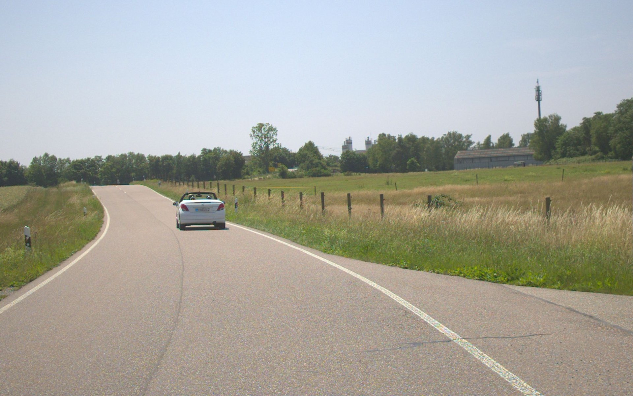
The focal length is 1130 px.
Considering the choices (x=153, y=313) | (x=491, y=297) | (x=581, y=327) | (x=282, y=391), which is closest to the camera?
(x=282, y=391)

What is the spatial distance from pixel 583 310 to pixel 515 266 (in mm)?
4319

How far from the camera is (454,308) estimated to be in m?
13.9

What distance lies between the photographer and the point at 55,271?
78.4ft

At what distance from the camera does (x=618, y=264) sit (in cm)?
1606

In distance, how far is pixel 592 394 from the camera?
8092mm

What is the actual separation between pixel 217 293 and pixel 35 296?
150 inches

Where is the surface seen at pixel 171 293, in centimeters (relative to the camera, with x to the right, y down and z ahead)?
(-211, 147, 1675)

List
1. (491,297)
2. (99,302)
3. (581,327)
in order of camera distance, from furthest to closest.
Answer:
(99,302)
(491,297)
(581,327)

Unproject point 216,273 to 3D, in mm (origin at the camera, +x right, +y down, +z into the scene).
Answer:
(-1739, 1409, 20119)

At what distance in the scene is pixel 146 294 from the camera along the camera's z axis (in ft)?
55.9

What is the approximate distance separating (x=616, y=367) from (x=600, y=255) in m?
7.25

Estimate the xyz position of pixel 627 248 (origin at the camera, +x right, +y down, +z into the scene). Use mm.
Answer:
(4812, 837, 17373)

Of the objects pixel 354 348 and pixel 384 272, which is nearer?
pixel 354 348

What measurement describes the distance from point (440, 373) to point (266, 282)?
9396 mm

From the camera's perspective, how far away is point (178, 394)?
8.38 m

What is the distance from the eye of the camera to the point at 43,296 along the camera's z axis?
726 inches

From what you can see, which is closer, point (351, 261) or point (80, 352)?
point (80, 352)

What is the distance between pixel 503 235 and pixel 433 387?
1368 cm

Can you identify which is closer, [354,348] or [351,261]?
[354,348]

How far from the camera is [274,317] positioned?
1328cm

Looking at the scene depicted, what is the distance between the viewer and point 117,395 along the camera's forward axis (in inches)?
335

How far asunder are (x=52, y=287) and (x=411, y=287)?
679cm
